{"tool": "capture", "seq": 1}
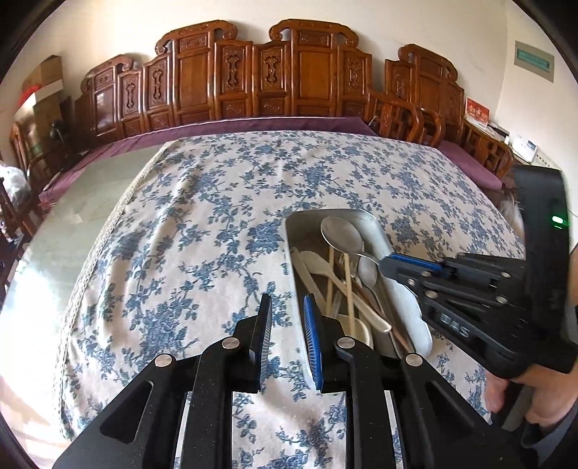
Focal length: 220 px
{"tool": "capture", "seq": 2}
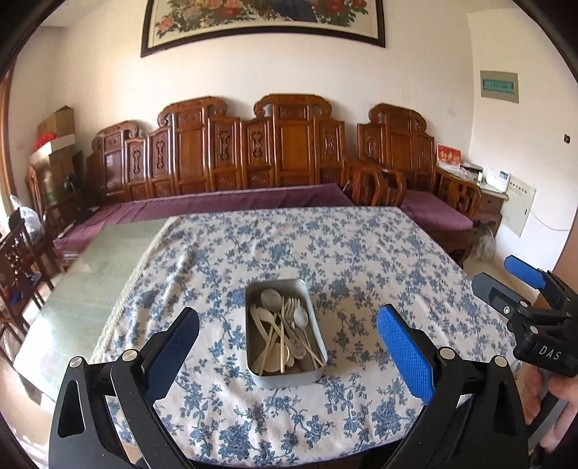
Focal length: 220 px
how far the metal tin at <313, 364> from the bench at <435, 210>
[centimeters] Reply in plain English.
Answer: The straight-line distance between the metal tin at <313, 364> and the bench at <435, 210> is 122.9 cm.
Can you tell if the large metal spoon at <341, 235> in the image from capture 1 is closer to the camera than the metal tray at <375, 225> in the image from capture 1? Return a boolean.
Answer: true
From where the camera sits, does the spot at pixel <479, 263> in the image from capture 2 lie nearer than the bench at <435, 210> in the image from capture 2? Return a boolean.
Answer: false
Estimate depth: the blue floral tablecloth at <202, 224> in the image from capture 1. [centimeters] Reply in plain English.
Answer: From the lens, the blue floral tablecloth at <202, 224> in the image from capture 1 is about 33.6 cm away.
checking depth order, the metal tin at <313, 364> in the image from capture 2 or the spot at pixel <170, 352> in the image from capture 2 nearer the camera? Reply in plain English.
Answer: Of the spot at pixel <170, 352> in the image from capture 2 and the metal tin at <313, 364> in the image from capture 2, the one nearer the lens is the spot at pixel <170, 352> in the image from capture 2.
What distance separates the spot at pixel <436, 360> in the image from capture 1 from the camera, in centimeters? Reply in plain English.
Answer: The spot at pixel <436, 360> in the image from capture 1 is at a depth of 19.6 cm.
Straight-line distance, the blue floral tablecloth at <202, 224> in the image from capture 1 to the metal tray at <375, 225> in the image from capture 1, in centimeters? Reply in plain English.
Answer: The Euclidean distance from the blue floral tablecloth at <202, 224> in the image from capture 1 to the metal tray at <375, 225> in the image from capture 1 measures 25.9 cm.
